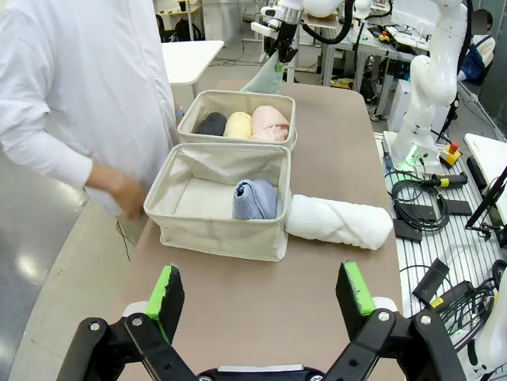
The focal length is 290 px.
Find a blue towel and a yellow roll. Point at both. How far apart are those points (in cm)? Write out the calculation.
Blue towel: pixel (254, 196), depth ≈ 51.2 cm
Yellow roll: pixel (238, 127), depth ≈ 75.7 cm
Offset across the image ≈ 18.8 cm
Depth offset = 75.7 - 51.2 = 24.5 cm
Total distance = √(offset across the image² + depth offset²) = √(18.8² + 24.5²) = 30.9 cm
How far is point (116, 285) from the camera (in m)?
1.449
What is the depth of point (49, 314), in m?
1.283
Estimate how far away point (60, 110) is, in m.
0.511
